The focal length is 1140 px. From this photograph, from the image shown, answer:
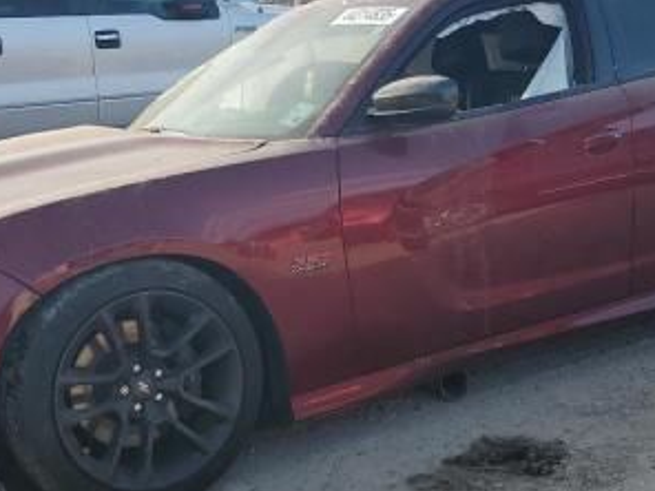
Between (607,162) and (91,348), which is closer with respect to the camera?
(91,348)

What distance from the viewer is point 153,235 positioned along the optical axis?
3.40 meters

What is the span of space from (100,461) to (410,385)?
3.62ft

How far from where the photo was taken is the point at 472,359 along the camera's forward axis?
13.2 feet

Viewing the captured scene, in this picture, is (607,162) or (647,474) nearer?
(647,474)

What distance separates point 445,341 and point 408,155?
25.6 inches

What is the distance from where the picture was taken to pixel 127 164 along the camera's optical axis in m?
3.75

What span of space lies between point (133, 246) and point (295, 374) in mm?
672

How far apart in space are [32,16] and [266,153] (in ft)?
19.3

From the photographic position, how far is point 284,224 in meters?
3.58

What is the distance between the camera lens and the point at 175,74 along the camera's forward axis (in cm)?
965

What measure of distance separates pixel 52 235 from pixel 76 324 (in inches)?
10.3

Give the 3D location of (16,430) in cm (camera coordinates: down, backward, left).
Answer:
(52, -323, 87)

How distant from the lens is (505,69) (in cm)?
420

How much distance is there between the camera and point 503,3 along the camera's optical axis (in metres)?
4.27

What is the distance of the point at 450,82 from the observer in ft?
12.3

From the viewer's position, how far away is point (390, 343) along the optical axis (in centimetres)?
379

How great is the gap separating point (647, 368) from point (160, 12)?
6230 millimetres

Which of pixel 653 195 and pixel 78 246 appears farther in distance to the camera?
pixel 653 195

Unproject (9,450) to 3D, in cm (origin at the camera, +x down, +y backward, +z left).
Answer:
(59, -330, 91)

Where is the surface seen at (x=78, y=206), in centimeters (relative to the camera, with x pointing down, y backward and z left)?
(-11, -339, 72)
